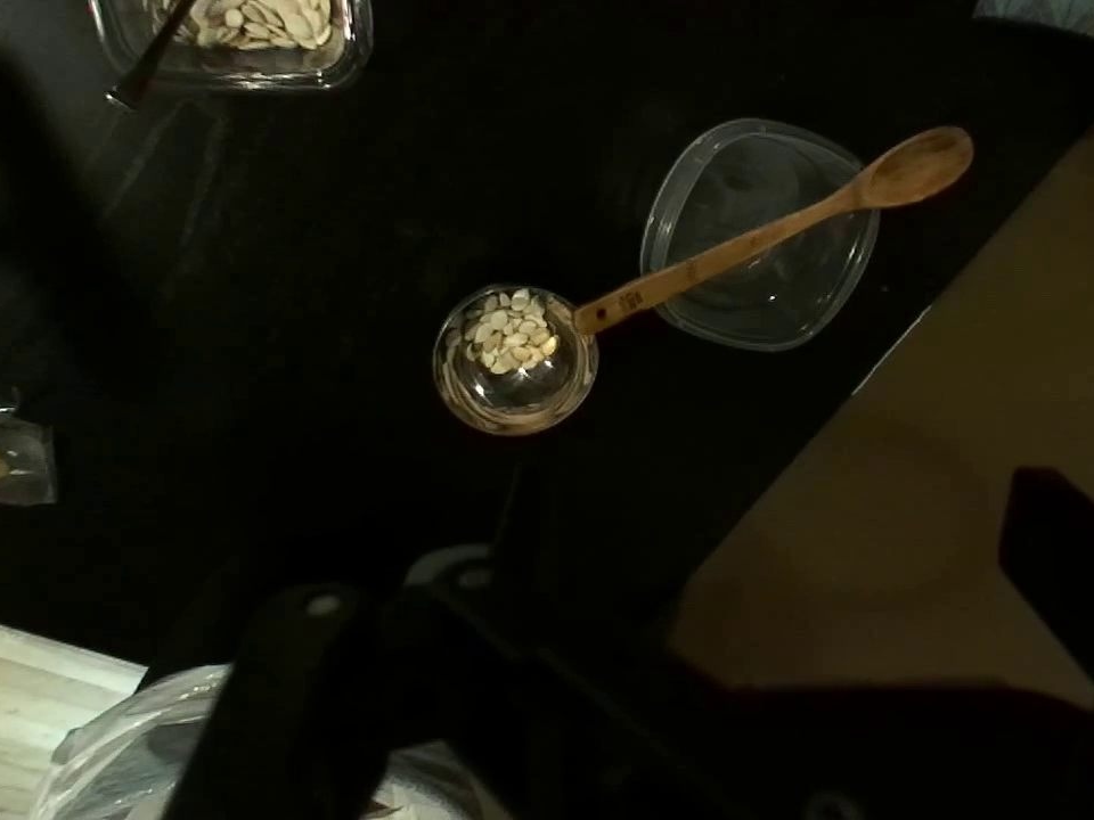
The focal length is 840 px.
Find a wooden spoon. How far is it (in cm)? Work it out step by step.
Position in the image: (909, 174)
Edge pixels: (587, 333), (971, 141)
Size in the image = √((971 - 587)² + (333 - 141)²) = 429 px
Real size ≈ 29.8 cm
Distance from the camera = focal length · real size / size in the image = 840 · 29.8 / 429 = 58.3 cm
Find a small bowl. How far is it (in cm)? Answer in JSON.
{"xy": [514, 402], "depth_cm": 65.9}
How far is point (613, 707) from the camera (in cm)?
8.4
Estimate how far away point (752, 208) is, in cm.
66.8
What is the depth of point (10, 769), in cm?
93.9
